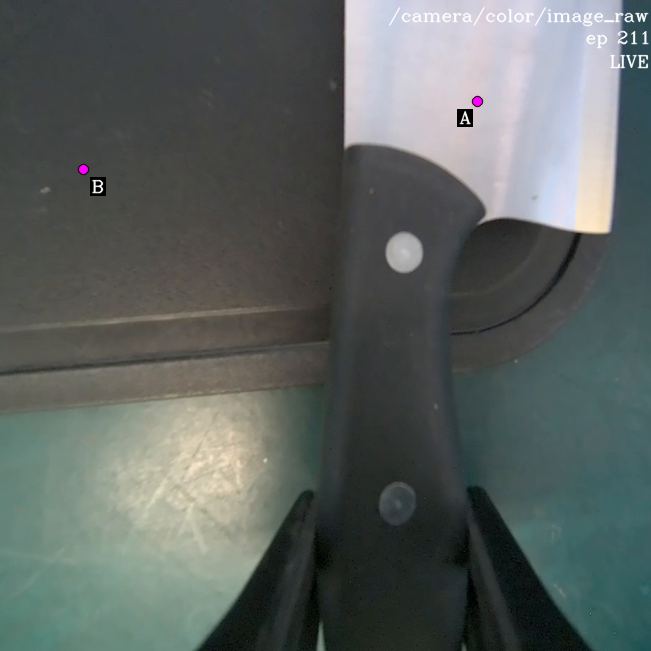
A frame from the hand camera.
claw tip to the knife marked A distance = 0.103 meters
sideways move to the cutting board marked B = left 0.078 meters
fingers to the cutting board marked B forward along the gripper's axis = 0.035 meters
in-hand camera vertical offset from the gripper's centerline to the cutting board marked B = up 0.078 meters
